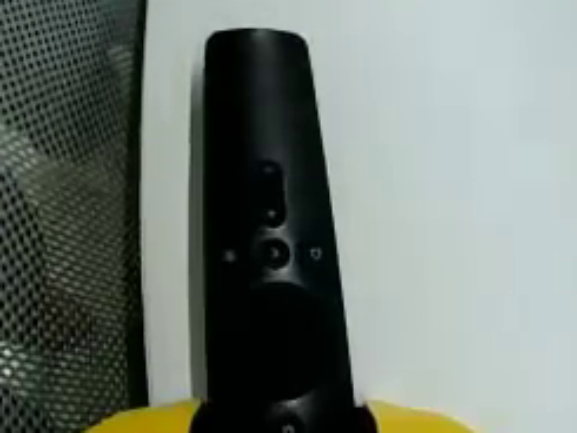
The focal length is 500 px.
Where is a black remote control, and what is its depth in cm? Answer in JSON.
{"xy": [283, 422], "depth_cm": 12.2}
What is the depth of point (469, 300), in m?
0.144
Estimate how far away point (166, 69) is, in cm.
19.7
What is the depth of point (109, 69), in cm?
20.3
